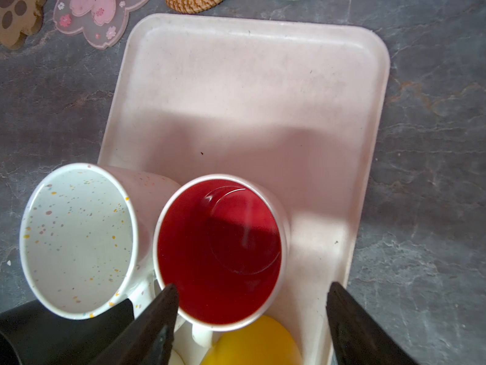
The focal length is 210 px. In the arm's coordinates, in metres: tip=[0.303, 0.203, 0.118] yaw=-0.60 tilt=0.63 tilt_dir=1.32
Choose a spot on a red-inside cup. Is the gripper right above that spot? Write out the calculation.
Red-inside cup: at (218, 249)
Where the gripper would land: (273, 251)
Gap right in the image ~ -0.052 m
Gap up in the image ~ 0.000 m
Image right, in the arm's axes = (cos(yaw), sin(yaw)) = (cos(-0.60), sin(-0.60)) = (0.825, -0.565)
Image up, in the arm's axes = (-sin(yaw), cos(yaw)) = (0.565, 0.825)
Move = gap right * image right + gap up * image up = -0.052 * (0.825, -0.565) + 0.000 * (0.565, 0.825) = (-0.043, 0.029) m
Goal = tip + move = (0.303, 0.203) + (-0.043, 0.029) = (0.260, 0.232) m
Distance to move = sqrt((-0.043)**2 + 0.029**2) = 0.052 m
Lined up (within 0.02 m)? 0.052 >= 0.02, so no
